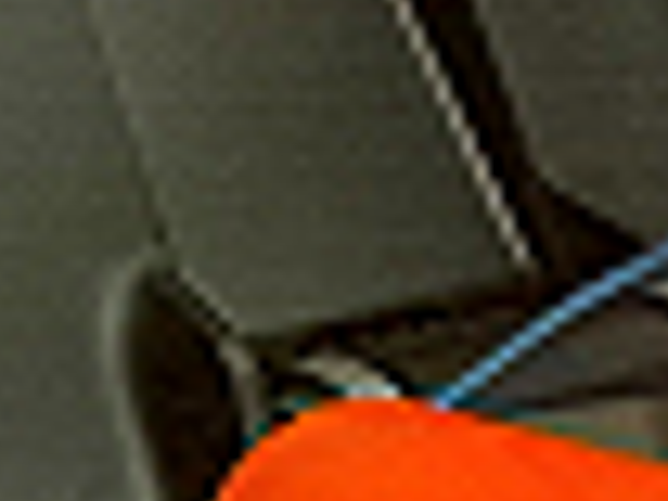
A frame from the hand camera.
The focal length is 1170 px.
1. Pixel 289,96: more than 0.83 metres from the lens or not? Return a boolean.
false
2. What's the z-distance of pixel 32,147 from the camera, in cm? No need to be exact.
45
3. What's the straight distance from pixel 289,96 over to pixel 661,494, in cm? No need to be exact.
44
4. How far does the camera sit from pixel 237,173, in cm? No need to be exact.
53
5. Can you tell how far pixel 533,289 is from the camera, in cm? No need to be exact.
57
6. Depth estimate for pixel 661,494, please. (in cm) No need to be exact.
13
